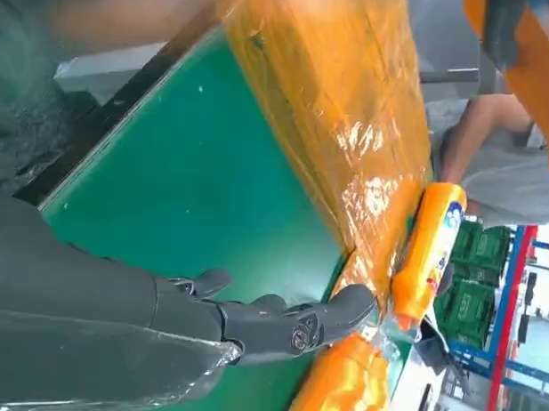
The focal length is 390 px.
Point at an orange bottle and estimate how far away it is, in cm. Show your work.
Location: (443, 201)
Opposite edges: (399, 327), (451, 184)
Size in the image = √((451 − 399)² + (327 − 184)²) = 152 px
True size ≈ 26.3 cm
Depth = focal length × true size / size in the image = 390 × 26.3 / 152 = 67.5 cm
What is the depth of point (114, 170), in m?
0.23
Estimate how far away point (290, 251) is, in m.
0.40
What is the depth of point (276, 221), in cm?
36.7
